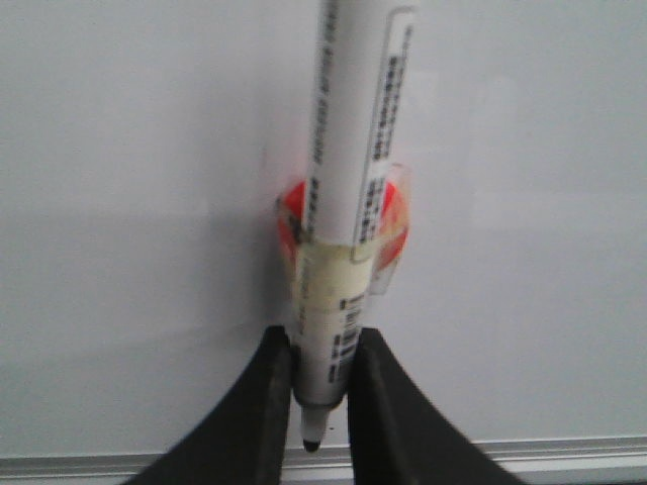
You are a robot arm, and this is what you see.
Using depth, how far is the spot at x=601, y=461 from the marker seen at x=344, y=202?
Taking depth into account, the spot at x=601, y=461 and the marker seen at x=344, y=202 are 15.8 cm apart.
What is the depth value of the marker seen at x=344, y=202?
The estimated depth of the marker seen at x=344, y=202 from the camera is 8.6 cm.
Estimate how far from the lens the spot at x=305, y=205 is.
Relative to the camera, the spot at x=305, y=205 sits at a depth of 9.4 cm.
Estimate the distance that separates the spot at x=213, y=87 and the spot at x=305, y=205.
The distance from the spot at x=213, y=87 to the spot at x=305, y=205 is 3.5 cm.
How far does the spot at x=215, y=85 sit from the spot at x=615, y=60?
A straight line from the spot at x=615, y=60 to the spot at x=215, y=85 would be 8.7 cm long.
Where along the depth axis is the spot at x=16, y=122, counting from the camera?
The range from the camera to the spot at x=16, y=122 is 10.6 cm.
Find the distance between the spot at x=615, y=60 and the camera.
The spot at x=615, y=60 has a depth from the camera of 11.1 cm.
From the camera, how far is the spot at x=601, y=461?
The depth at the spot at x=601, y=461 is 17.7 cm.
